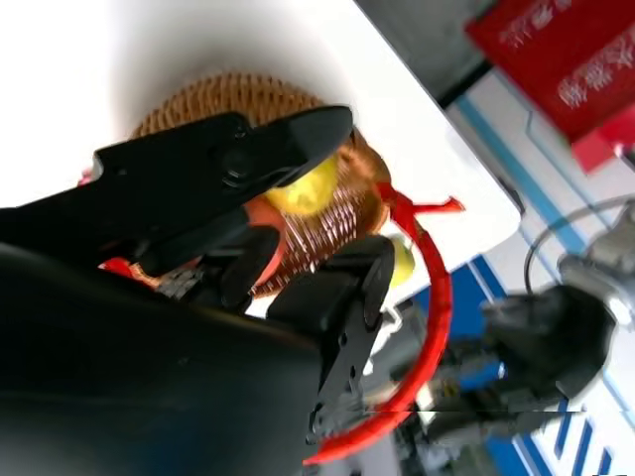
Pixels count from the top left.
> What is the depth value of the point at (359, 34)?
10 inches.
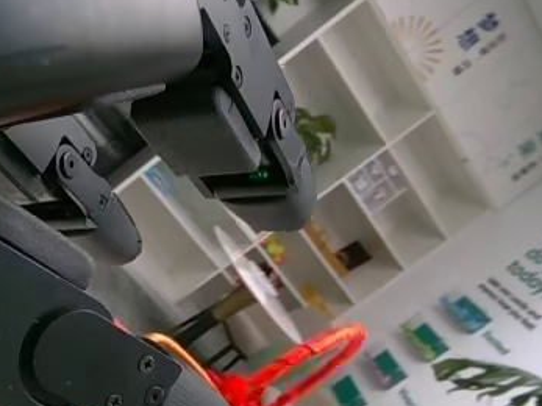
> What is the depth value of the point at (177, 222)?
156 inches.
